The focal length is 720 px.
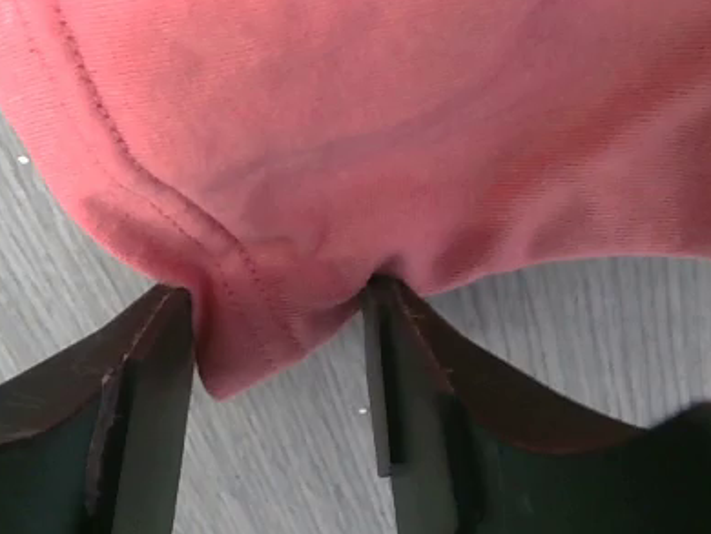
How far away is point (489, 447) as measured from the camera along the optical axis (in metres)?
0.069

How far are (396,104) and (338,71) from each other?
0.036 feet

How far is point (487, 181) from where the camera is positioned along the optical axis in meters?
0.131

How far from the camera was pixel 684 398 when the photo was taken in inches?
6.69

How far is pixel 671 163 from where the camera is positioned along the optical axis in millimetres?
127

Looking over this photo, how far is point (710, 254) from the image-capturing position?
0.136 meters

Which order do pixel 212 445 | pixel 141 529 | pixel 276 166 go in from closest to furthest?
1. pixel 141 529
2. pixel 276 166
3. pixel 212 445

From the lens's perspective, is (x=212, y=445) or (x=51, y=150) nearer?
(x=51, y=150)

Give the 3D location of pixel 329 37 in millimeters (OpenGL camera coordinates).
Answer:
(-4, 36, -109)

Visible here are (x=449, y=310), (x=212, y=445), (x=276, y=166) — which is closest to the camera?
(x=276, y=166)

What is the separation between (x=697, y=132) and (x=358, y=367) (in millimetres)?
84

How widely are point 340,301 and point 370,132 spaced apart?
1.53 inches

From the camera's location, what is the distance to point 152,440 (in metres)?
0.106

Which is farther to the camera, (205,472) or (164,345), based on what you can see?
(205,472)

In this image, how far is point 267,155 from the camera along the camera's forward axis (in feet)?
0.394

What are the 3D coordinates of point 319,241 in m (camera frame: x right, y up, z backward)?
(-0.007, 0.005, -0.133)

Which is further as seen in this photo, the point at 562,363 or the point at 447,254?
the point at 562,363

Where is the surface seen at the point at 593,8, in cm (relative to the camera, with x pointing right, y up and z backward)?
(3.7, 4.1, -11.2)

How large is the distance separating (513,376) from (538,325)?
0.217 feet

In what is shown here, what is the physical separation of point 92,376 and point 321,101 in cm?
5.5

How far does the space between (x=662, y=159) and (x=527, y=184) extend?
0.023m

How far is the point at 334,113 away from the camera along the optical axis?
115mm

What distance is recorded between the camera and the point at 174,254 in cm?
13.4
